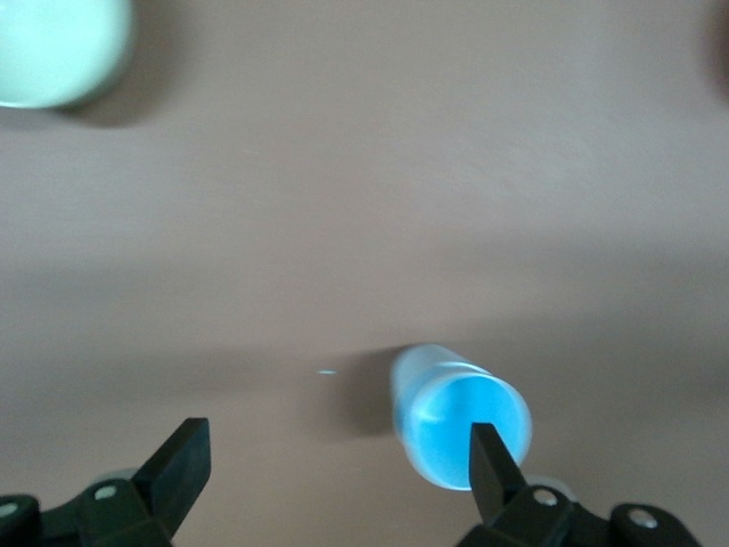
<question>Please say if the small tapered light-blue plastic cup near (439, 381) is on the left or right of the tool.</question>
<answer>right</answer>
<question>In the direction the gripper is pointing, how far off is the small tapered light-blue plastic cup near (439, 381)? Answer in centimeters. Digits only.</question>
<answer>12.7</answer>
